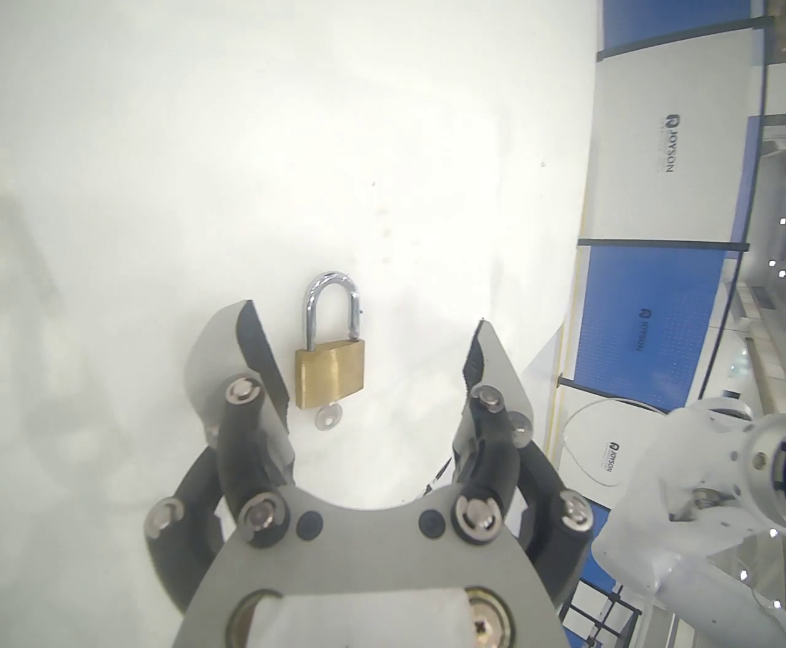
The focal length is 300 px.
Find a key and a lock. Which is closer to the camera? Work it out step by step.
Key: at (325, 419), depth ≈ 19.3 cm
Lock: at (330, 372), depth ≈ 17.0 cm
Comparison: 17.0 < 19.3
Closer: lock
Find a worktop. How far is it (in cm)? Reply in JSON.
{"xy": [185, 153], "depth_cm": 11.0}
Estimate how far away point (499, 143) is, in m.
0.27
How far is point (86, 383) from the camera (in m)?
0.10
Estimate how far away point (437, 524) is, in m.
0.06
